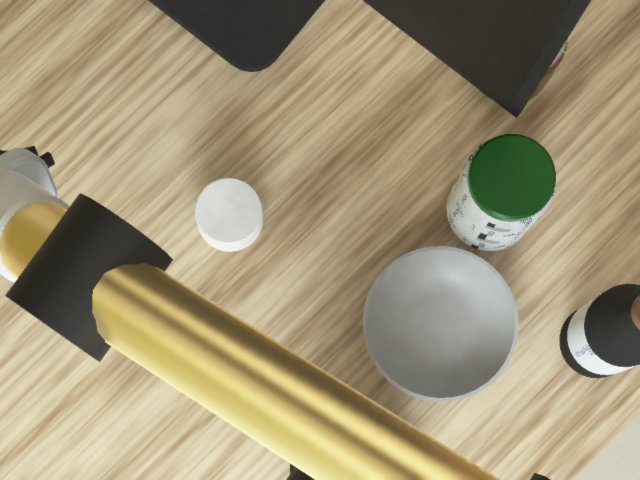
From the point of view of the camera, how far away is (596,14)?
1.440 metres

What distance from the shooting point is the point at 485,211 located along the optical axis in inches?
49.90

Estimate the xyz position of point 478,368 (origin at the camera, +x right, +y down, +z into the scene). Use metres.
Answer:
(0.127, 0.103, 1.380)

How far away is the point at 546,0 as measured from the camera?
3.430ft

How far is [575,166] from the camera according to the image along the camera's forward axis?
4.659ft

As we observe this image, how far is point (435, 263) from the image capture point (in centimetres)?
138.9

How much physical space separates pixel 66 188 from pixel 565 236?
0.412m

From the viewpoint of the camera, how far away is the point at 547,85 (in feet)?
4.691

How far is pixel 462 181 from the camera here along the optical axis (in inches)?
50.61

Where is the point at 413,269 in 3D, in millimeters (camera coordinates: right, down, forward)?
(76, 24, 1388)

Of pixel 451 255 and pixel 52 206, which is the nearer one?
pixel 52 206

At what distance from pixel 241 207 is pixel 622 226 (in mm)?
316

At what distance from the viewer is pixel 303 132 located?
4.655 feet

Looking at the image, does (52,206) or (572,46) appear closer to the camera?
(52,206)

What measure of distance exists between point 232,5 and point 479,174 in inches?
11.35

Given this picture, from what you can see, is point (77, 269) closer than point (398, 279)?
Yes

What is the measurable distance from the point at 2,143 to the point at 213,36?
19.5 cm
